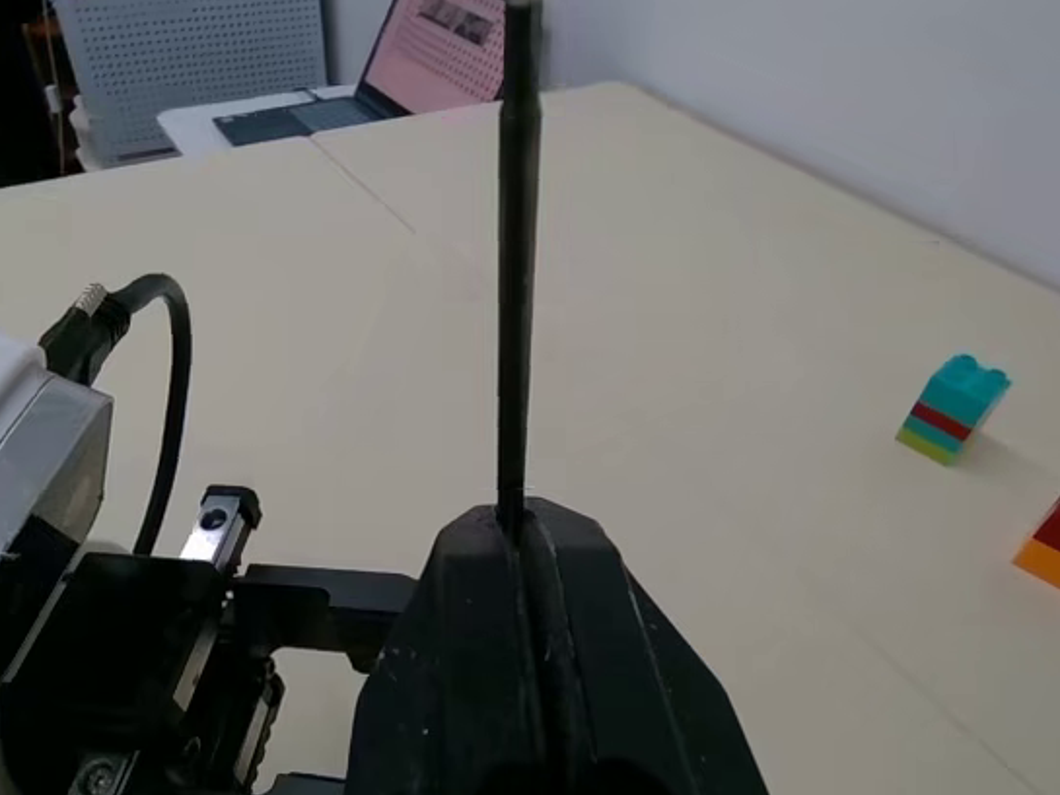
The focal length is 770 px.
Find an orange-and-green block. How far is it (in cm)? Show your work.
Location: (961, 391)
Opposite edges: (922, 453), (980, 366)
Apparent size = sqrt((980 - 922)^2 + (453 - 366)^2) = 105 px
Real size: about 5.3 cm
Depth = focal length * real size / apparent size = 770 * 5.3 / 105 = 38.9 cm
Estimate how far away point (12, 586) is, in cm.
11.5
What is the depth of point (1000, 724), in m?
0.307
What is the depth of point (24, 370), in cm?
11.8
